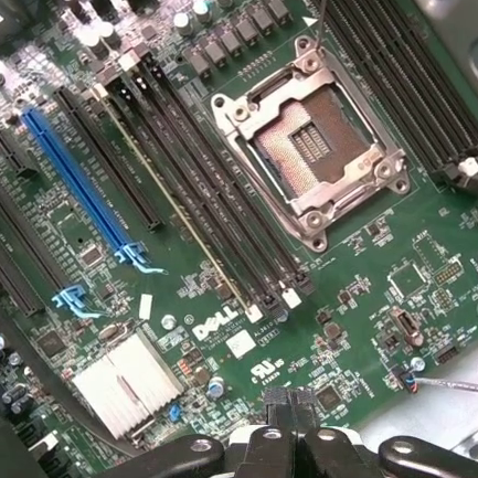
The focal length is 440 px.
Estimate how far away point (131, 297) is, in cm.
24.3
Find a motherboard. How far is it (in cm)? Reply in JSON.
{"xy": [109, 213], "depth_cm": 23.8}
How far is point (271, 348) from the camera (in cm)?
24.5
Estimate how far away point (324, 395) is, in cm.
24.5
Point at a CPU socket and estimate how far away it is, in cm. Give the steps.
Position in the image: (315, 147)
Edge pixels: (265, 79), (355, 207)
Span in the image = sqrt((355 - 265)^2 + (207 - 79)^2) = 156 px
True span: about 8.4 cm
Depth = focal length * true span / span in the image = 440 * 8.4 / 156 = 23.7 cm
